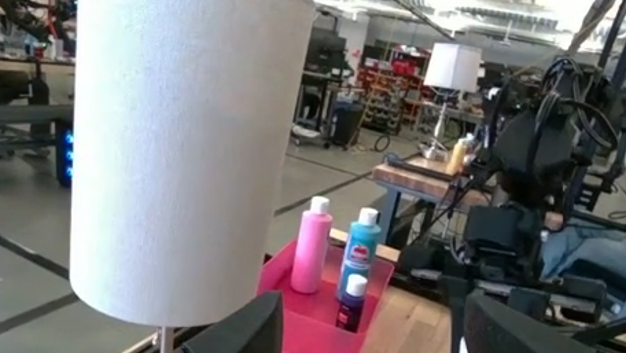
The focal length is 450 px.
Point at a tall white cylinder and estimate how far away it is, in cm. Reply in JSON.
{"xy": [190, 63], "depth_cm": 26.5}
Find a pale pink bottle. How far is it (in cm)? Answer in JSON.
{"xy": [312, 242], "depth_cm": 70.8}
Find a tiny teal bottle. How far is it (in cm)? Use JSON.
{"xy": [364, 232], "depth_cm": 70.9}
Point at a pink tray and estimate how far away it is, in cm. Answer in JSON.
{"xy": [319, 342], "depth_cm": 57.9}
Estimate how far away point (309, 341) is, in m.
0.58
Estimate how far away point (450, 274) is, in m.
0.42
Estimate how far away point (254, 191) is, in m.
0.33
